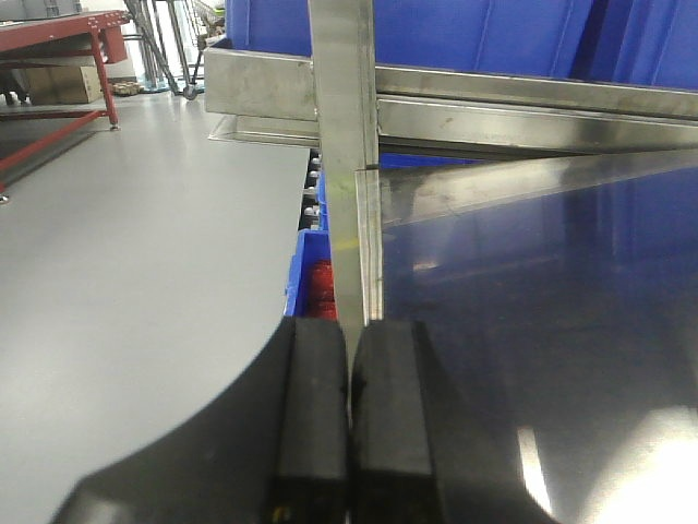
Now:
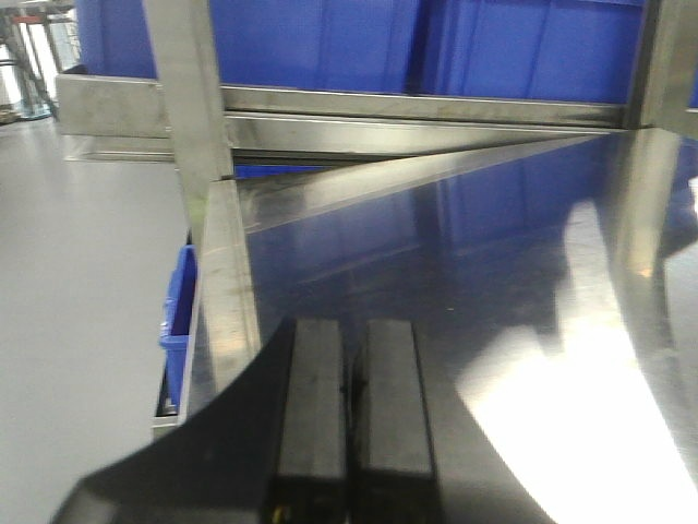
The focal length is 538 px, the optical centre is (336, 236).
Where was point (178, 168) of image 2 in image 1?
[321, 153]
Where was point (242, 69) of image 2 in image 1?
[395, 48]
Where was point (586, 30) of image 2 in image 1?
out of view
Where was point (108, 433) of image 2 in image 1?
hidden
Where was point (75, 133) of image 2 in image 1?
[220, 111]
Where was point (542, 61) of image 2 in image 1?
out of view
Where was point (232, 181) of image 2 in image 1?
[377, 171]
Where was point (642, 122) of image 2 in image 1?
out of view
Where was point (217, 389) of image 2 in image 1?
hidden
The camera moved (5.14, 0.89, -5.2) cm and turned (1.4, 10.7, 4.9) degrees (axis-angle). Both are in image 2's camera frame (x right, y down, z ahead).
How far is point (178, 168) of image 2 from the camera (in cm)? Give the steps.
In image 1: (321, 153)
Lens distortion: small
With the camera's turn undone = (321, 153) rotated by (-1.4, -10.7, -4.9) degrees = (212, 171)
Shift in x = 212 - 178 = 34 px
Pixels from centre = 212 - 336 = -124 px
Depth = (focal length * move right - pixels from centre * move ahead) / shift = (538 * 5.14 - (-124) * (-5.2)) / 34 = (2765.32 - 644.8) / 34 = 2120.52 / 34 = 62.4 cm
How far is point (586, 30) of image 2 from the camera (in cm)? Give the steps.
In image 1: out of view, so can't triangulate
Depth: about 74.0 cm
